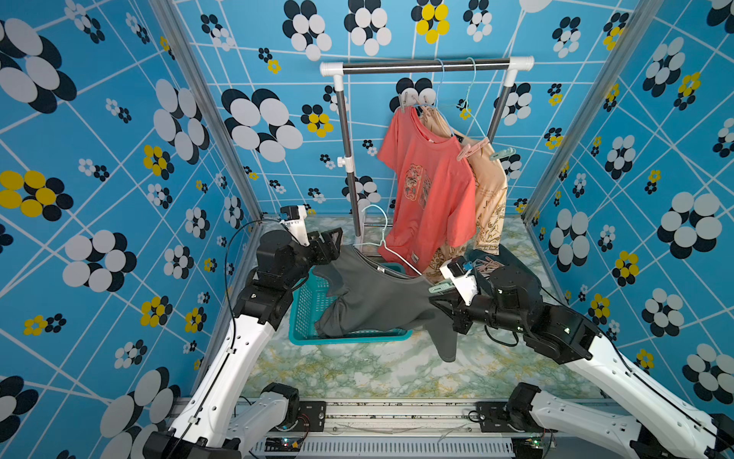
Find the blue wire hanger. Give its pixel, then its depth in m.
(449, 125), 0.772 m
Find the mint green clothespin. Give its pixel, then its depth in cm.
(498, 155), 62.2 cm
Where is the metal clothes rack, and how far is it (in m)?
(346, 162), 0.826 m
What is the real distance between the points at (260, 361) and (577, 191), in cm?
117.7
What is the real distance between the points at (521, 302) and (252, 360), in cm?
45.7
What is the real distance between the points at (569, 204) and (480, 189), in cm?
51.8
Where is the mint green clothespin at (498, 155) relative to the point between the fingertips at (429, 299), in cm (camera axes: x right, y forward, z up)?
14.7, -2.2, 32.2
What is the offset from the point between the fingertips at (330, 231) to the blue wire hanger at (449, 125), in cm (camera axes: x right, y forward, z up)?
31.7, 6.4, 29.3
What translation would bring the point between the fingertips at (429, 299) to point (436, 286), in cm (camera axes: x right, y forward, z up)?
0.7, -3.0, 3.5
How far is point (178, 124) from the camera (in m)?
0.784
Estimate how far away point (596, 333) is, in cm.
44.7
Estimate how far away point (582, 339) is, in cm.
44.0
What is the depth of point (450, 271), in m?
0.557
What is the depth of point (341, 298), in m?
0.880
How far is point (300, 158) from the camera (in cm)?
105.4
